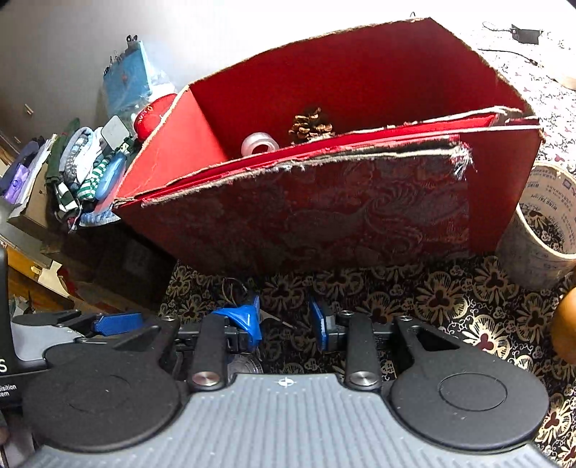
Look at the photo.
Locate the red cardboard box with one point.
(324,216)
In this image, which is closer: the spot at (263,173) or the spot at (98,107)?
spot at (263,173)
Camera-to-spot at (372,265) range? Report lengths in inches. Digits only.
8.0
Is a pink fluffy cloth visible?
No
Locate a pine cone with one point.
(310,124)
